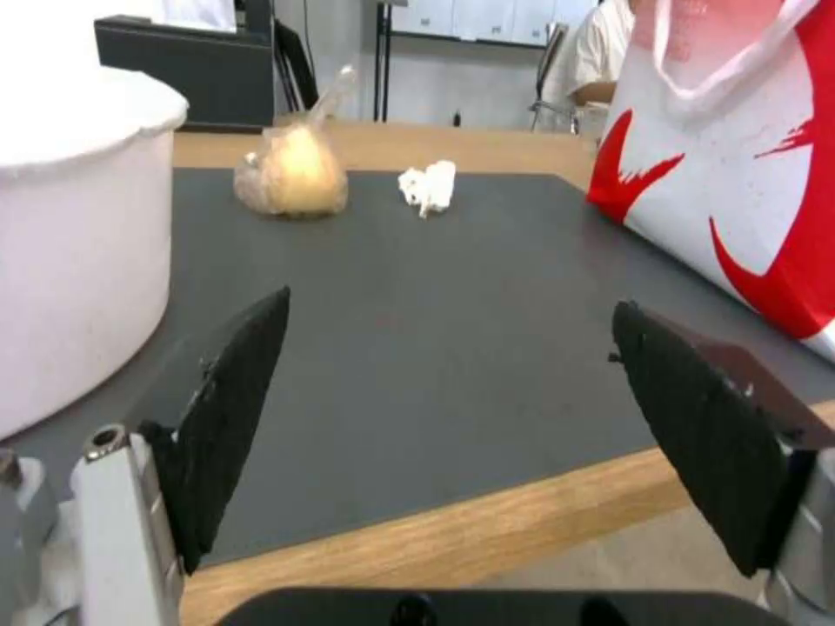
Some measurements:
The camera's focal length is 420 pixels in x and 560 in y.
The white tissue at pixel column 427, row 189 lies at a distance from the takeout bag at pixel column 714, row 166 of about twenty-five centimetres.
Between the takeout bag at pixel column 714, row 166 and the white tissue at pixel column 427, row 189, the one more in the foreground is the takeout bag.
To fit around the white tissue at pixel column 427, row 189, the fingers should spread five centimetres.
